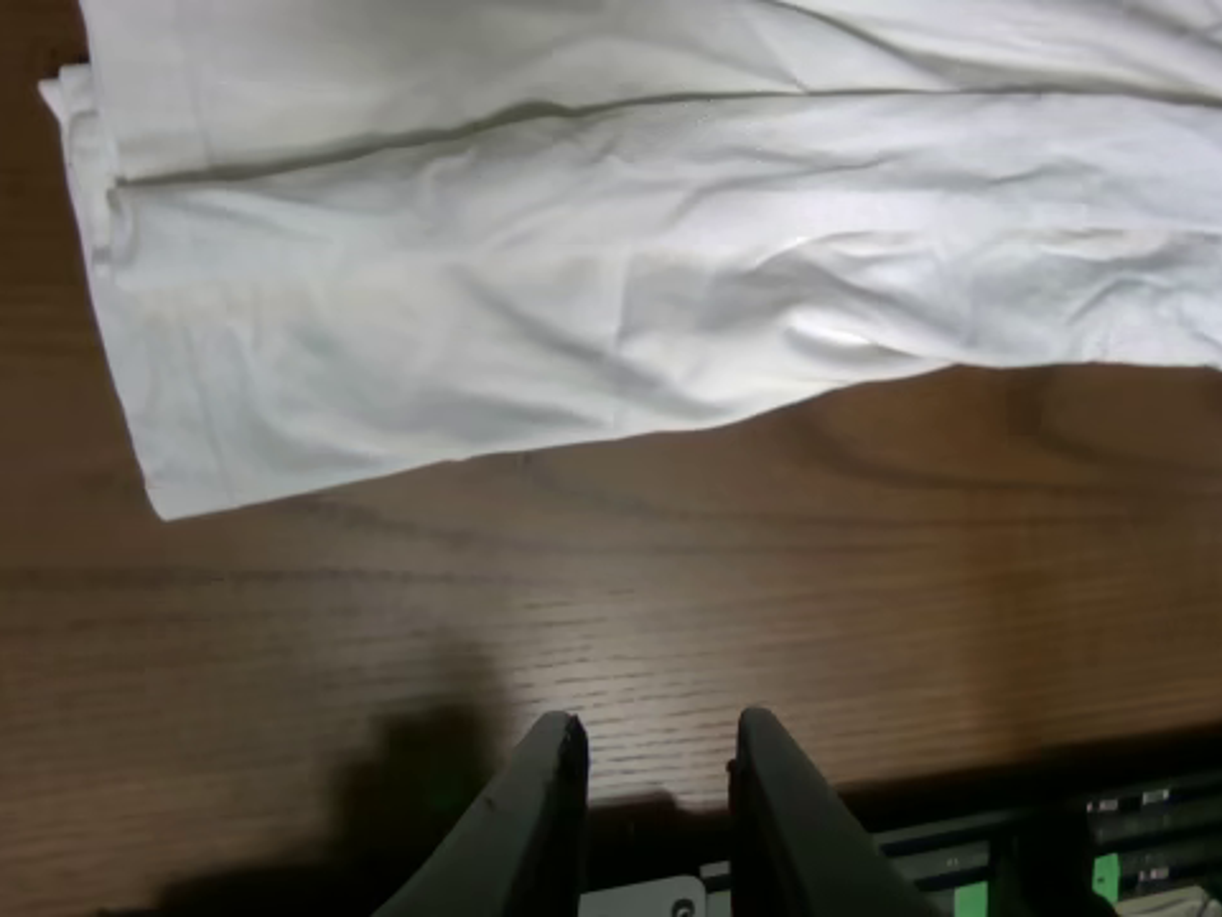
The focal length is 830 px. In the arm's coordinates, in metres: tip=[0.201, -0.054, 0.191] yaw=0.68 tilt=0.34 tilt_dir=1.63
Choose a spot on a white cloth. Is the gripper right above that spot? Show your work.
White cloth: at (444, 258)
Where the gripper would land: (520, 452)
Offset right in the picture ≈ -0.024 m
Offset up in the picture ≈ 0.066 m
Picture right, in the arm's axes = (cos(yaw), sin(yaw)) = (cos(0.68), sin(0.68)) = (0.778, 0.629)
Picture up, in the arm's axes = (-sin(yaw), cos(yaw)) = (-0.629, 0.778)
Move = offset right * picture right + offset up * picture up = -0.024 * (0.778, 0.629) + 0.066 * (-0.629, 0.778) = (-0.060, 0.036) m
Target = tip + move = (0.201, -0.054) + (-0.060, 0.036) = (0.141, -0.018) m
Length of the move = sqrt((-0.060)^2 + 0.036^2) = 0.070 m
Lined up (within 0.02 m)? 0.070 >= 0.02, so no
